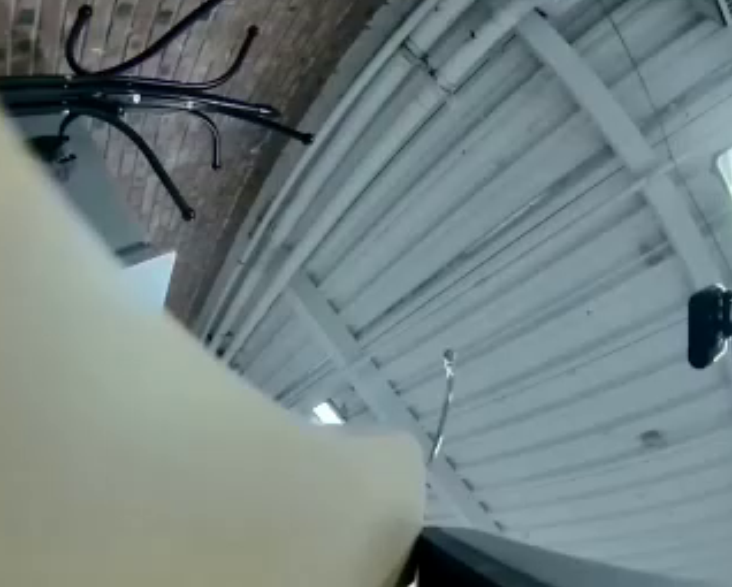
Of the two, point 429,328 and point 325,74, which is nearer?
point 325,74

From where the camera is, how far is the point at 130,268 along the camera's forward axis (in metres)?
0.61

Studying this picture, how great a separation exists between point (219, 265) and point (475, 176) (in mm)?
1781

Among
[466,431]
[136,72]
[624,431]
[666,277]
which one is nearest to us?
[136,72]

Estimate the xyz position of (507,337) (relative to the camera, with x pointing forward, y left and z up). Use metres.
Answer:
(1.828, -0.785, -0.228)

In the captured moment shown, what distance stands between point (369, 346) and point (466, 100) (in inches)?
64.03

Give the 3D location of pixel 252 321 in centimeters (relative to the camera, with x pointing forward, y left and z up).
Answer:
(241.2, 81.1, -18.4)

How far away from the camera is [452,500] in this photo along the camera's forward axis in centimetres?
229.8

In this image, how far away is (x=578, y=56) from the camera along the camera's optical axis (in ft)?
3.53

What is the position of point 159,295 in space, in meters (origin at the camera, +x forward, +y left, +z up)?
(0.779, 0.496, 0.007)

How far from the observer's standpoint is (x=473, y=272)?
1.83 meters

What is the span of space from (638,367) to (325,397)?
229.5cm

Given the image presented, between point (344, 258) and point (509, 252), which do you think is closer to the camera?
point (509, 252)

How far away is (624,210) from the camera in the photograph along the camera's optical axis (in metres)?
1.32

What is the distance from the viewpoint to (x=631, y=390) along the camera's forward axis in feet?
4.93

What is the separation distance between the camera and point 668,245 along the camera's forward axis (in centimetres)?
124.7

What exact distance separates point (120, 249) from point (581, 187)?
167.7 cm

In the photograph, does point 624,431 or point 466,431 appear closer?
point 624,431

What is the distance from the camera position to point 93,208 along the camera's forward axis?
625 millimetres

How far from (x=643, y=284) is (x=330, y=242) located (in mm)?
1793

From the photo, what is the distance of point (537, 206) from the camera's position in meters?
1.54

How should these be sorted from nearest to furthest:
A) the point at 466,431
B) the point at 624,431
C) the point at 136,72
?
the point at 136,72
the point at 624,431
the point at 466,431

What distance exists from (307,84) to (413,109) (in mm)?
490
